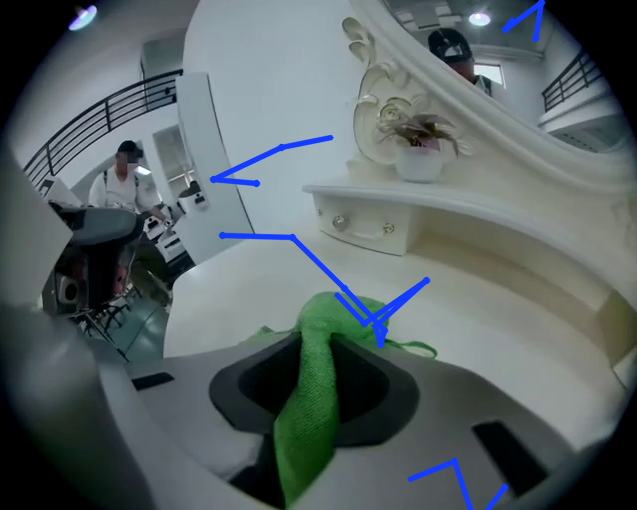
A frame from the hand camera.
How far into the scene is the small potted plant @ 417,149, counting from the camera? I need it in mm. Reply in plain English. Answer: In camera coordinates, the small potted plant @ 417,149 has a depth of 132 mm.
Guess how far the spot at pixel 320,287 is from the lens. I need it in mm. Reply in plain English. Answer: The spot at pixel 320,287 sits 176 mm from the camera.
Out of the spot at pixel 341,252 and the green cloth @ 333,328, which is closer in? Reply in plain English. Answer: When the spot at pixel 341,252 and the green cloth @ 333,328 are compared by distance to the camera, the closer is the green cloth @ 333,328.
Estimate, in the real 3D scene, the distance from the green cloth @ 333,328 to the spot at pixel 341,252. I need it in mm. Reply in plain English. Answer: The 3D distance between the green cloth @ 333,328 and the spot at pixel 341,252 comes to 136 mm.
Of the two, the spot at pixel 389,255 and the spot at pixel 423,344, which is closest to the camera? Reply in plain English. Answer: Looking at the spot at pixel 389,255 and the spot at pixel 423,344, what sits nearer the lens is the spot at pixel 423,344.
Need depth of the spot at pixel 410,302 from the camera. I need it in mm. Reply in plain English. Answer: The spot at pixel 410,302 lies at roughly 136 mm from the camera.
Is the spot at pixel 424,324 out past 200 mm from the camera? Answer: No.
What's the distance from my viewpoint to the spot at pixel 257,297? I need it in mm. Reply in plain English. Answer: Measured from the camera, the spot at pixel 257,297 is 179 mm away.
